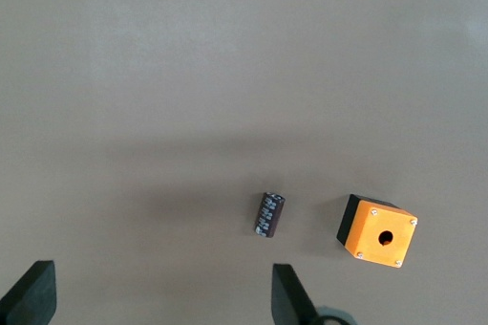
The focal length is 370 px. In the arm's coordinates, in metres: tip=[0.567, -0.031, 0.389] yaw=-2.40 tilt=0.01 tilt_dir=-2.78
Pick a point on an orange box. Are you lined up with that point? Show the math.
Orange box: at (376, 229)
Spot straight below the gripper: (178, 146)
Gap right in the picture ≈ 0.276 m
Gap up in the picture ≈ -0.112 m
Picture right, in the arm's axes = (cos(yaw), sin(yaw)) = (cos(-2.40), sin(-2.40)) = (-0.737, -0.675)
Picture up, in the arm's axes = (-sin(yaw), cos(yaw)) = (0.675, -0.737)
Move = gap right × picture right + gap up × picture up = 0.276 × (-0.737, -0.675) + (-0.112) × (0.675, -0.737) = (-0.279, -0.104) m
New position = tip + move = (0.567, -0.031) + (-0.279, -0.104) = (0.288, -0.135) m
Length of the move = √((-0.279)² + (-0.104)²) = 0.298 m
Lined up (within 0.02 m)? 0.298 ≥ 0.02, so no
